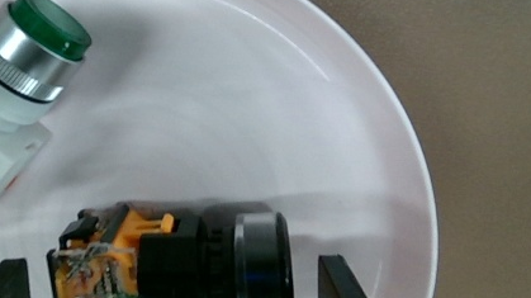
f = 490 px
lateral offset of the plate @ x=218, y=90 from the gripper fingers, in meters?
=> 0.015m right
